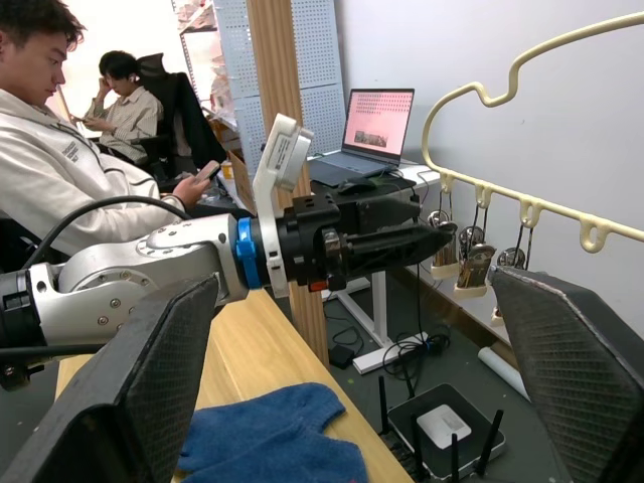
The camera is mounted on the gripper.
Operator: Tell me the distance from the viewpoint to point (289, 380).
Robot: That's 0.444 m.
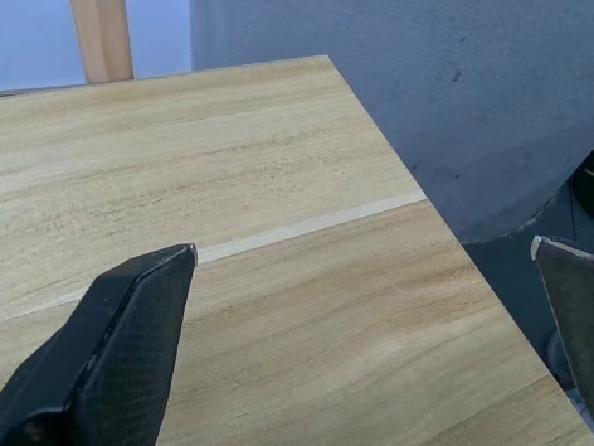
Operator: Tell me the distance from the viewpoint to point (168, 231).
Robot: That's 0.177 m.
